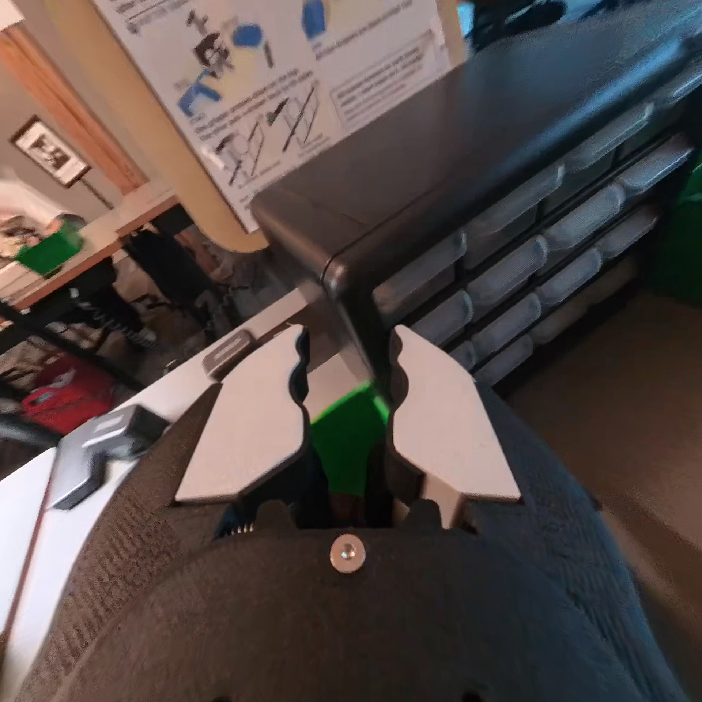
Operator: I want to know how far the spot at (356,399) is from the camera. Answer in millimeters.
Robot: 220 millimeters.
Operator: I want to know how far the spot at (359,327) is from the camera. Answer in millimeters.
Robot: 139 millimeters.
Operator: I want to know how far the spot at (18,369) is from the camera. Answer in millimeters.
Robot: 2049 millimeters.
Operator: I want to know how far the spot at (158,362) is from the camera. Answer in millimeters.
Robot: 1896 millimeters.
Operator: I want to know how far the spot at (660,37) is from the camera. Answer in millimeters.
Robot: 140 millimeters.
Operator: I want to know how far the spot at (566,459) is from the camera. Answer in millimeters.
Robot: 233 millimeters.
